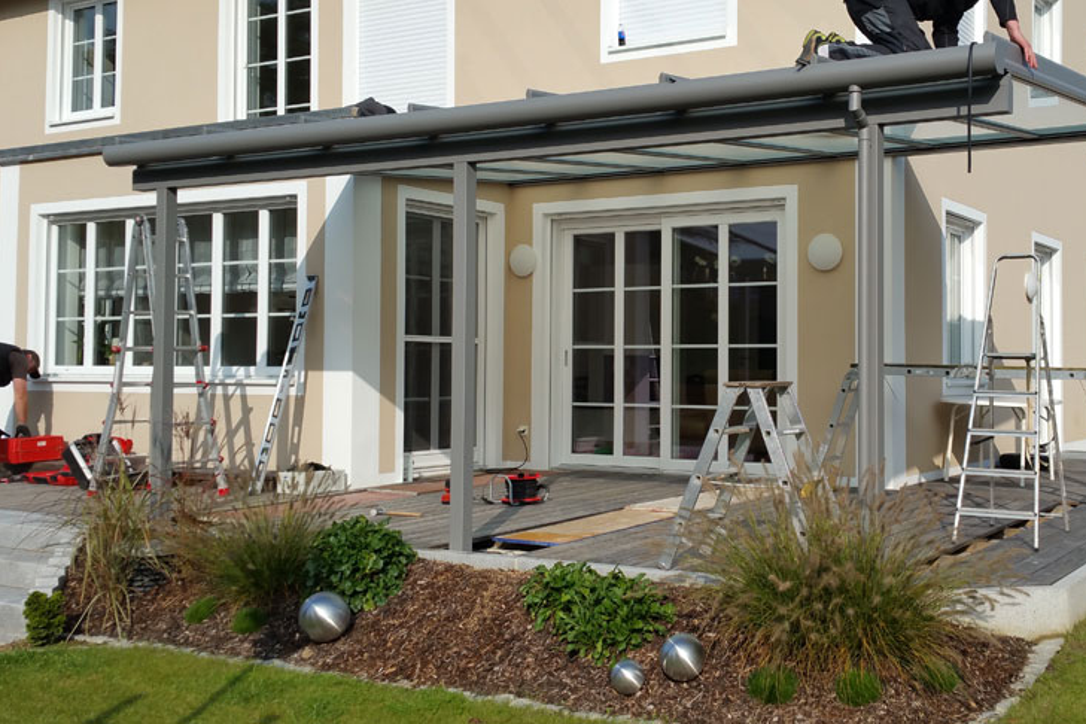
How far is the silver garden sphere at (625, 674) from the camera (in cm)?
521.9
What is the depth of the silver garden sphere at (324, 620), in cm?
605.5
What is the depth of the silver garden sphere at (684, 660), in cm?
517.2
